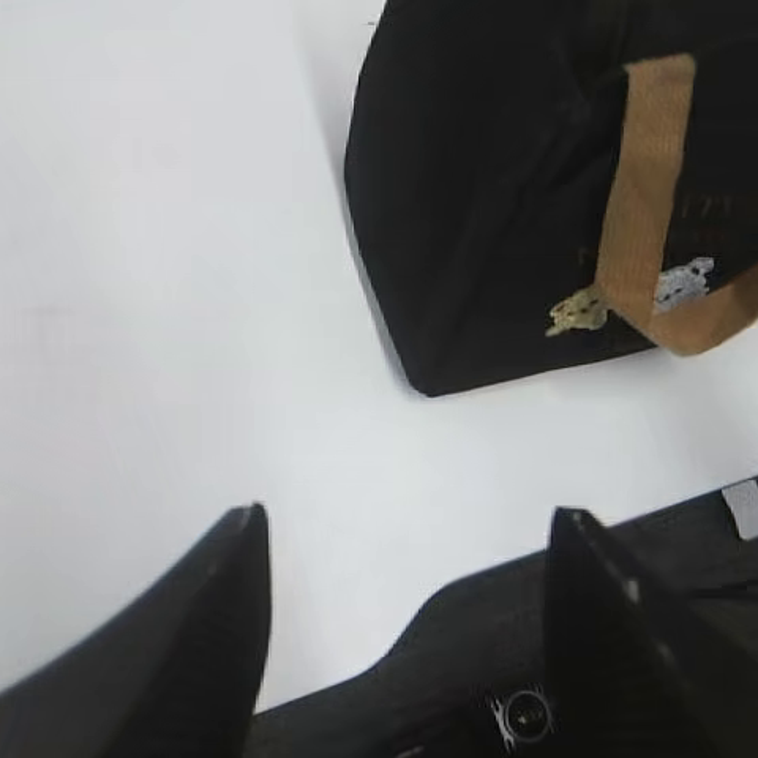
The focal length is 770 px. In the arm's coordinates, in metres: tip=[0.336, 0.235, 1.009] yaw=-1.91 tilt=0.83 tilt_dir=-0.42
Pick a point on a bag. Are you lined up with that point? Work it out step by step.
Bag: at (520, 190)
Where the gripper would land if it went straight down: (346, 686)
Error right in the image ~ 0.050 m
Error up in the image ~ 0.153 m
Image right, in the arm's axes = (cos(yaw), sin(yaw)) = (cos(-1.91), sin(-1.91)) = (-0.333, -0.943)
Image up, in the arm's axes = (-sin(yaw), cos(yaw)) = (0.943, -0.333)
Move = error right * image right + error up * image up = 0.050 * (-0.333, -0.943) + 0.153 * (0.943, -0.333) = (0.128, -0.098) m
Target = tip + move = (0.336, 0.235) + (0.128, -0.098) = (0.464, 0.137) m
Distance to move = sqrt(0.128**2 + (-0.098)**2) = 0.161 m
Lined up (within 0.02 m)? 0.161 >= 0.02, so no
